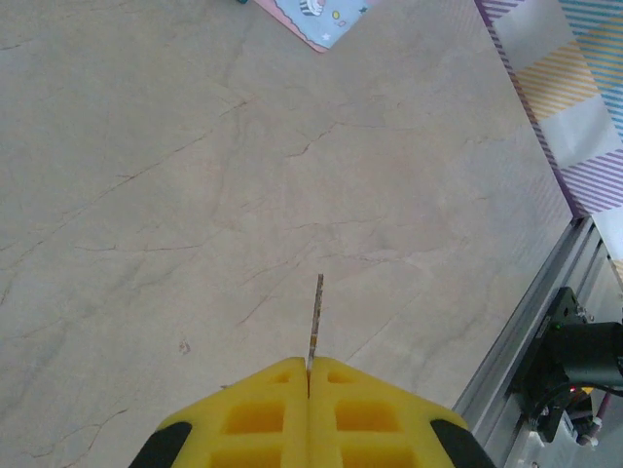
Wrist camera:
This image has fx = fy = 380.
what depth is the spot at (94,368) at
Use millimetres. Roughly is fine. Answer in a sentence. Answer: The spot at (94,368) sits about 172 millimeters away.
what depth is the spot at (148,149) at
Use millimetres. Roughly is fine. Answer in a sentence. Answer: The spot at (148,149) sits about 211 millimeters away.
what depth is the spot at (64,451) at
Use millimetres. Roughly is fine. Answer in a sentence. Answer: The spot at (64,451) sits about 158 millimeters away.
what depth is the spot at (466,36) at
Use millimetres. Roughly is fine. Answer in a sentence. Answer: The spot at (466,36) sits about 510 millimeters away.
